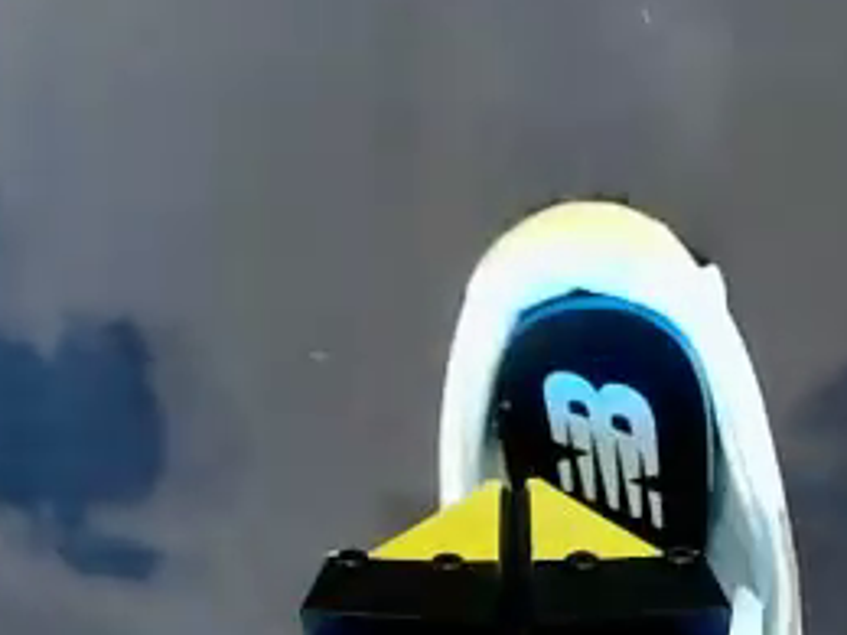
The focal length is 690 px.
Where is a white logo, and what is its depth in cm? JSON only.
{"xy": [607, 424], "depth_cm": 18.1}
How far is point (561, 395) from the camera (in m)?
0.181
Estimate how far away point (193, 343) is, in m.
0.286
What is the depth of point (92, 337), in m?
0.297
